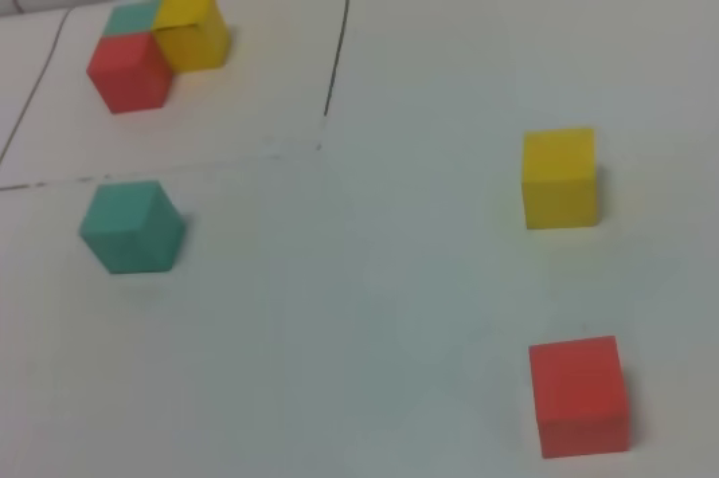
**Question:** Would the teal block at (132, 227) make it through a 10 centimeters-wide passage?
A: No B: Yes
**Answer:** B

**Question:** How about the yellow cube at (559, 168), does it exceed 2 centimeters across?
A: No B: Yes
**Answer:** B

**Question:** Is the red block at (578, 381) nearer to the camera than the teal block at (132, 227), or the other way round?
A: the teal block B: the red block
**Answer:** B

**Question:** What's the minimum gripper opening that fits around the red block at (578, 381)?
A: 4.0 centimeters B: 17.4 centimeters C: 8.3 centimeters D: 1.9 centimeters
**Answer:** A

